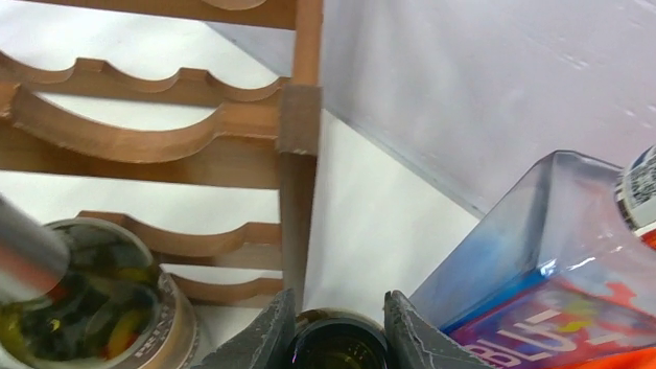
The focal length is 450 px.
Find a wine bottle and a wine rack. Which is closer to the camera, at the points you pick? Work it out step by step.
Wine bottle: pixel (89, 312), depth ≈ 19.1 cm
Wine rack: pixel (249, 147), depth ≈ 16.6 cm
Depths: 16.6 < 19.1
Answer: wine rack
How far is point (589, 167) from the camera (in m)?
0.151
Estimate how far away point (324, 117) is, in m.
0.482
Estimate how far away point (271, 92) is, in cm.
44.4
